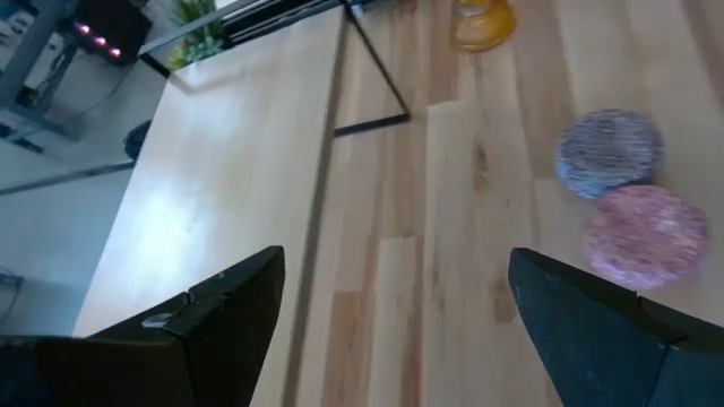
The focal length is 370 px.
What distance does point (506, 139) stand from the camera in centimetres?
33.0

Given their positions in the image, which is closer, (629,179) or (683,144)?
(629,179)

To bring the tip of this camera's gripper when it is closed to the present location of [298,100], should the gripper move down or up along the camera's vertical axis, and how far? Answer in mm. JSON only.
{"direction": "up", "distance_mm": 92}

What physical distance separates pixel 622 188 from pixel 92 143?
3495 millimetres

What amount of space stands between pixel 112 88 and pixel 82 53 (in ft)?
1.616

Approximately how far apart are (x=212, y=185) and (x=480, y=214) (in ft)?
0.705

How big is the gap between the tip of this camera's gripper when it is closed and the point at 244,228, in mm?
144

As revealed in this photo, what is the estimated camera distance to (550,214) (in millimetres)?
288

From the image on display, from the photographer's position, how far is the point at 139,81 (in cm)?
288.0

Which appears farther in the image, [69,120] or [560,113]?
[69,120]

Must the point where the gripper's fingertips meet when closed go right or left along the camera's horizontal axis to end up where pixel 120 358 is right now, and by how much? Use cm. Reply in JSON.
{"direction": "left", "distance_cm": 4.1}

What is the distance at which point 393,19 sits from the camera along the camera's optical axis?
465mm

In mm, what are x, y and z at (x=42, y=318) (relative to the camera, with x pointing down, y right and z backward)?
(684, -1971, -2217)

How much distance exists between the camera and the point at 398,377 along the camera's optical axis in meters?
0.291

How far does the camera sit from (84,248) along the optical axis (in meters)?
2.324

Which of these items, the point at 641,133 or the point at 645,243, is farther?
the point at 641,133

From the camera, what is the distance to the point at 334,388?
1.019 feet

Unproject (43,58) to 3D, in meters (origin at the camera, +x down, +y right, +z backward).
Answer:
(-1.231, -2.665, -3.011)

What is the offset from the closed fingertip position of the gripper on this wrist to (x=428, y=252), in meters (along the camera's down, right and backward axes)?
(0.021, 0.045, -0.211)

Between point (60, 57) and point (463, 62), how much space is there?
12.988 feet

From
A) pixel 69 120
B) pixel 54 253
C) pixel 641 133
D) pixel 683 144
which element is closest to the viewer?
pixel 641 133

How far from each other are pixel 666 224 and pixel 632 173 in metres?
0.038

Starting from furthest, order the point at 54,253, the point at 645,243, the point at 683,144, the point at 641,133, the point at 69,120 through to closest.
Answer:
1. the point at 69,120
2. the point at 54,253
3. the point at 683,144
4. the point at 641,133
5. the point at 645,243

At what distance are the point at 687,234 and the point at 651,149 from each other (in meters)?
0.060

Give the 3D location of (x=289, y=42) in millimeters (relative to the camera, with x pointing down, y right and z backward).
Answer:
(-128, -59, -284)

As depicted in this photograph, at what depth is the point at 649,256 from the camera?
21.3cm

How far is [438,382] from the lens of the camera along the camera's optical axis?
276mm
